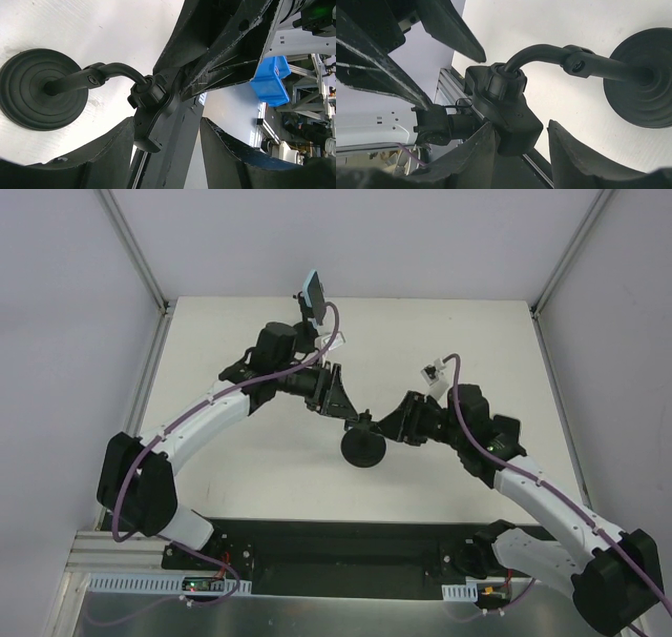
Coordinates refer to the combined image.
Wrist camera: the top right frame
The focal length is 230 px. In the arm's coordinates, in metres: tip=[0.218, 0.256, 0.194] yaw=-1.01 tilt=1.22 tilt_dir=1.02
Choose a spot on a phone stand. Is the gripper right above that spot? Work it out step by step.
Phone stand: pixel (657, 75)
Spot straight below the gripper: (641, 124)
Error right in the image ≈ 0.023 m
Error up in the image ≈ 0.053 m
Image right, in the arm's axes = (cos(yaw), sin(yaw)) = (cos(-1.01), sin(-1.01)) = (0.532, -0.847)
Image up, in the arm's axes = (-sin(yaw), cos(yaw)) = (0.847, 0.532)
Move = error right × image right + error up × image up = 0.023 × (0.532, -0.847) + 0.053 × (0.847, 0.532) = (0.057, 0.009) m
Target = tip + move = (0.218, 0.256) + (0.057, 0.009) = (0.275, 0.265) m
Length of the move = √(0.057² + 0.009²) = 0.058 m
Lined up (within 0.02 m)? 0.058 ≥ 0.02, so no
